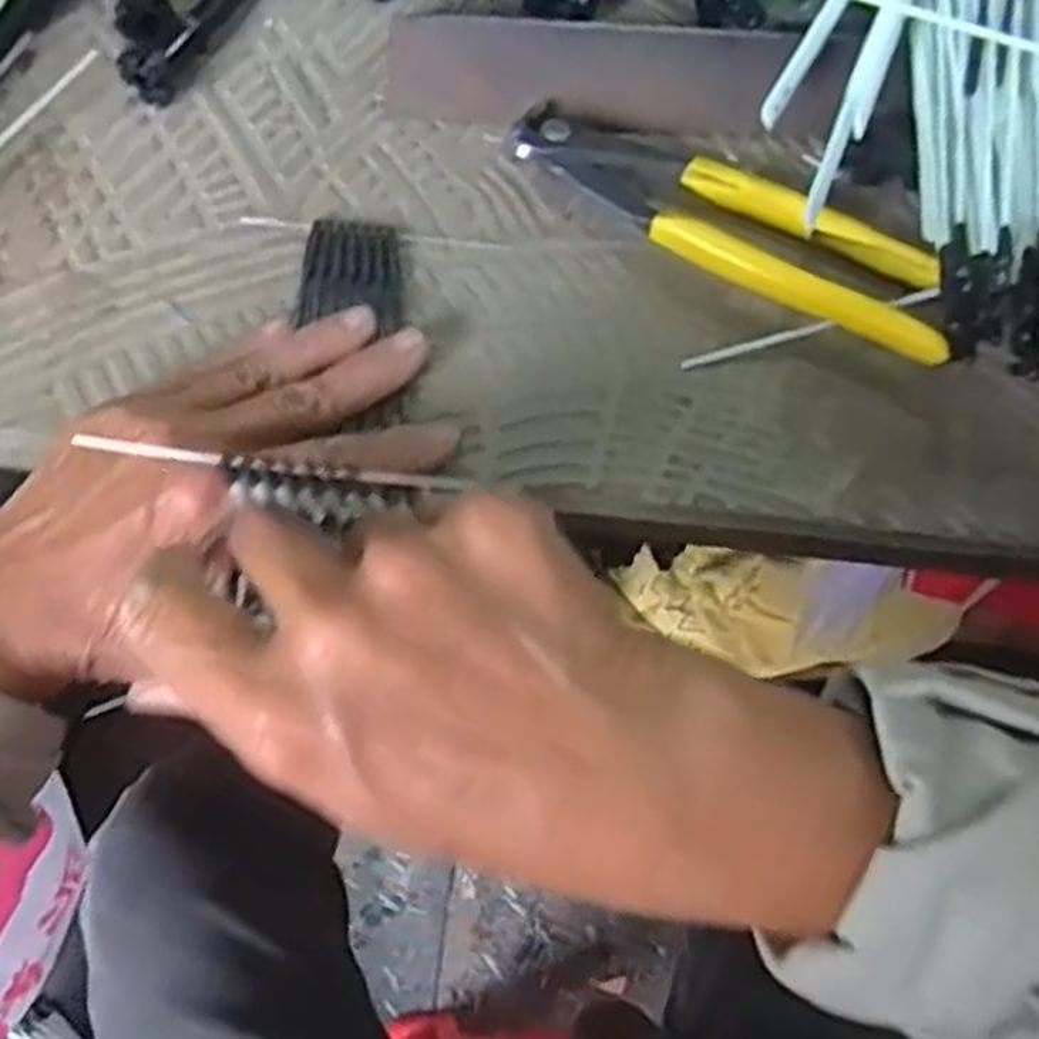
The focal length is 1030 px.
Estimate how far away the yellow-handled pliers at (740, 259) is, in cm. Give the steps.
Opposite edges: (508, 143), (947, 341)
Physical size parallel to the image plane ≈ 16.8 cm
Size in pixels = √((947 − 508)² + (341 − 143)²) = 482 px
Distance from the camera = focal length × physical size / size in pixels = 1030 × 16.8 / 482 = 35.9 cm
